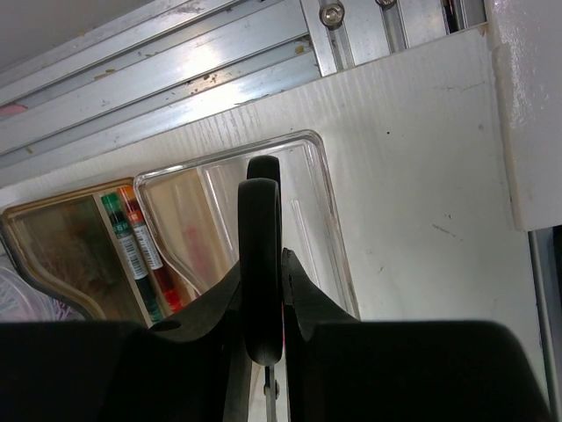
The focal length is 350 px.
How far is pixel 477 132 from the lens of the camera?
0.580ft

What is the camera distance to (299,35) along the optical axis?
195 mm

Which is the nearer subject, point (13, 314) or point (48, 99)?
point (13, 314)

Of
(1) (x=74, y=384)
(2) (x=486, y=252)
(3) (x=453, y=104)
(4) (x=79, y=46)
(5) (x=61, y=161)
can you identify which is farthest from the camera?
(5) (x=61, y=161)

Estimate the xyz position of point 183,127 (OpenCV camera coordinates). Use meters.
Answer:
(-0.060, -0.051, 0.207)

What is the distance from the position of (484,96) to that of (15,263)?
9.69 inches

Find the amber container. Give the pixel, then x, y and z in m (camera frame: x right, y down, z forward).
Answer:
(53, 242), at (-0.129, 0.016, 0.193)

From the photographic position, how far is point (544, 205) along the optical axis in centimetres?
17.8

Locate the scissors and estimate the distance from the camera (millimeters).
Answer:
[262, 251], 89 millimeters

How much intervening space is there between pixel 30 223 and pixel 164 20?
0.139 meters

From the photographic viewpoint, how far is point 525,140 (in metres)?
0.171

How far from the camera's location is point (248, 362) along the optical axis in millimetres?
88

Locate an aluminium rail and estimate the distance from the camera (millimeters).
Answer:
(176, 79), 216 millimeters

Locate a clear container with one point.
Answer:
[327, 189]

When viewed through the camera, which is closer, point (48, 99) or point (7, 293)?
point (7, 293)

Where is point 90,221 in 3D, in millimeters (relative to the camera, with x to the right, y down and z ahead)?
(-126, 5, 226)

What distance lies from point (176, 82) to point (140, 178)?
0.065 meters

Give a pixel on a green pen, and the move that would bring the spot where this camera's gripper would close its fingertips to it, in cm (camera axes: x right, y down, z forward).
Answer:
[123, 244], offset (-9.7, 0.1, 7.2)

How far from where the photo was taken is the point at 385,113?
18.2cm

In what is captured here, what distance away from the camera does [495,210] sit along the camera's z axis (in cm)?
18.8

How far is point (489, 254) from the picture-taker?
196 millimetres

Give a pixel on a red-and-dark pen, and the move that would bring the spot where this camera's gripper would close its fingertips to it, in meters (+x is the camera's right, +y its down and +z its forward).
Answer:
(144, 239), offset (-0.082, -0.003, 0.070)

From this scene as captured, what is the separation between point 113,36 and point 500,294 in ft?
0.934
